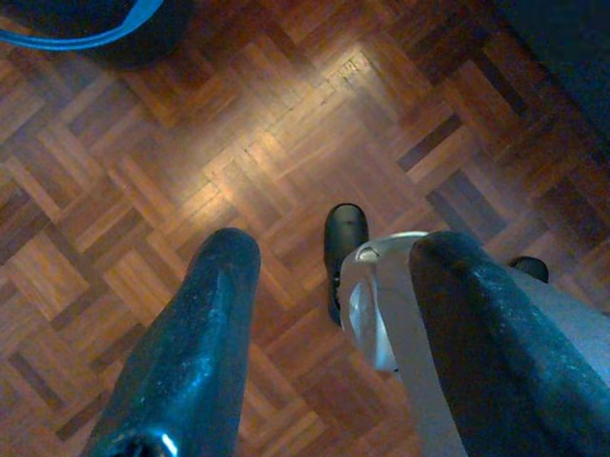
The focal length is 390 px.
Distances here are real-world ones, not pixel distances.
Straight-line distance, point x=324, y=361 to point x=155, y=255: 33.1 cm.
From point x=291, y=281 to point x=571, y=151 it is 50.8 cm.
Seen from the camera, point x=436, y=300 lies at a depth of 9.0 cm.
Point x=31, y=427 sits 64.7 cm from the camera.
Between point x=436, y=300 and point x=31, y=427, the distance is 80.7 cm.
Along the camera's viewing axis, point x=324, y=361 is 63.4 cm out.
